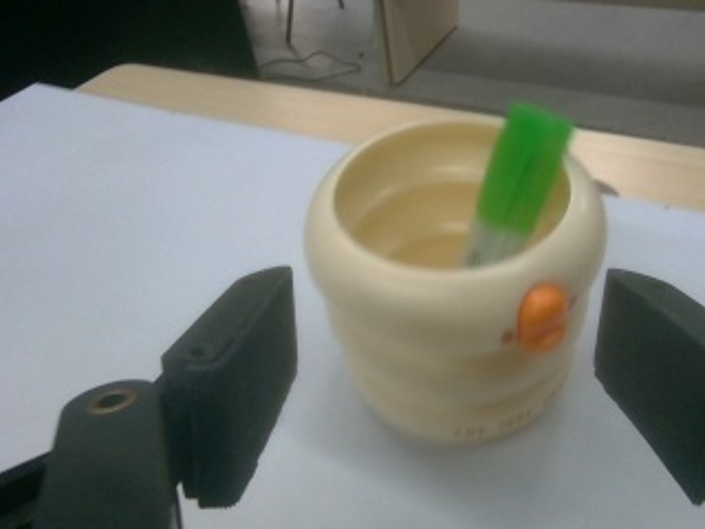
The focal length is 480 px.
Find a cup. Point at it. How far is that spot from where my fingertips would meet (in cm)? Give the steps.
Where the fingertips would meet: at (442, 301), depth ~ 11.2 cm
Cup: at (454, 333), depth ~ 13.7 cm
Ahead = object depth - fingertip depth = 13.7 - 11.2 = 2.5 cm
Right of the fingertips ~ 0.6 cm
Down from the fingertips ~ 1.1 cm
Total distance = sqrt(ahead**2 + right**2 + down**2) = sqrt(2.5**2 + 0.6**2 + 1.1**2) = 2.8 cm
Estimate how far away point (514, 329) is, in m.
0.135
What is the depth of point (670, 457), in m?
0.079
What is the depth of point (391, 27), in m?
1.576
